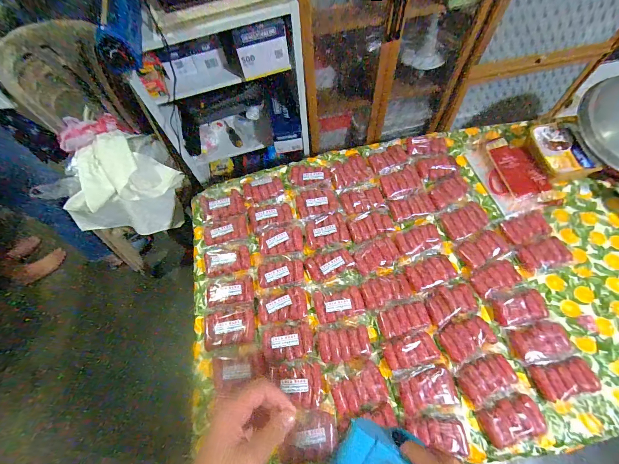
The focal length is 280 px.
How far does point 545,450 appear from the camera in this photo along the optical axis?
2.053ft

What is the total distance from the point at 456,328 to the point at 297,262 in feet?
1.46

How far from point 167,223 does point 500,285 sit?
117.1 cm

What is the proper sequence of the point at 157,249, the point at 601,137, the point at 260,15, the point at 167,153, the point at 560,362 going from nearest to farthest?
1. the point at 560,362
2. the point at 260,15
3. the point at 601,137
4. the point at 167,153
5. the point at 157,249

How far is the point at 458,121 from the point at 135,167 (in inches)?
50.59

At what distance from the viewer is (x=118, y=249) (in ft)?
4.30

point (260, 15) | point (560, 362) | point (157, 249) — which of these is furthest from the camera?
point (157, 249)

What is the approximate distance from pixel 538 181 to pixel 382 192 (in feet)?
1.53

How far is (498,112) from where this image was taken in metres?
1.23

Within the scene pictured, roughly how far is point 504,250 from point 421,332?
34.1cm

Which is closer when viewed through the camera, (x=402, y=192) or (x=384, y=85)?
(x=402, y=192)

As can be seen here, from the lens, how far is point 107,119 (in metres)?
1.12

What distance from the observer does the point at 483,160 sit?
3.038ft

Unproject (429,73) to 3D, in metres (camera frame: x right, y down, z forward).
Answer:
(0.447, -0.591, 1.057)

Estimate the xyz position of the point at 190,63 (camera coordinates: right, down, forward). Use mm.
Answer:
(-366, -518, 870)

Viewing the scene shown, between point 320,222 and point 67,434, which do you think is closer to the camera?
point 320,222

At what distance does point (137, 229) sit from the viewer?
1.05 metres

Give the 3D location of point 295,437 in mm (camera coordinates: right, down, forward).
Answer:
(-32, 473, 650)

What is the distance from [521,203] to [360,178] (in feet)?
1.60

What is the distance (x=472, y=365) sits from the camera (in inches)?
27.13

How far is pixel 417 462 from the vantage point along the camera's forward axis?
347 millimetres

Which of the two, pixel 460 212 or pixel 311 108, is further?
pixel 311 108

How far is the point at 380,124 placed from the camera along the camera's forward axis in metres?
1.22
